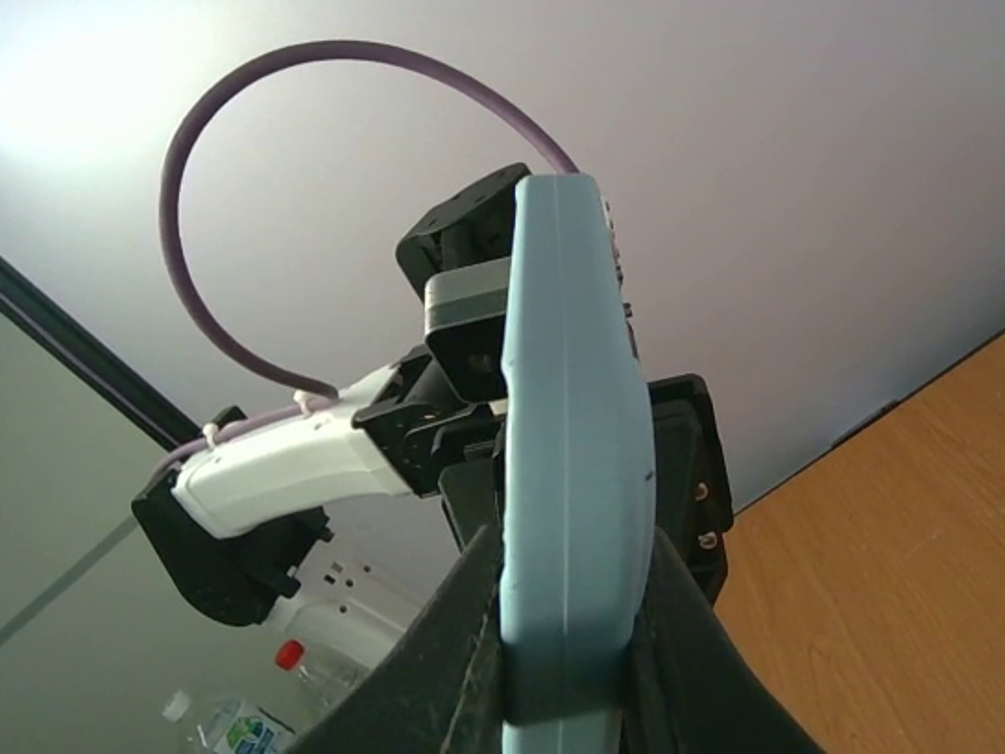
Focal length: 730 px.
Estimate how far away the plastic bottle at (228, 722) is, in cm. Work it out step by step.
Actual span ≈ 12.1 cm
Endpoints: (170, 722), (281, 722)
Span in pixels = 281 - 170 = 111 px
Distance = focal length * actual span / span in pixels = 730 * 12.1 / 111 = 79.6 cm
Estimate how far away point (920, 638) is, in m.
0.53
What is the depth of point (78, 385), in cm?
89.1
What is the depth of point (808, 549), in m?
0.67
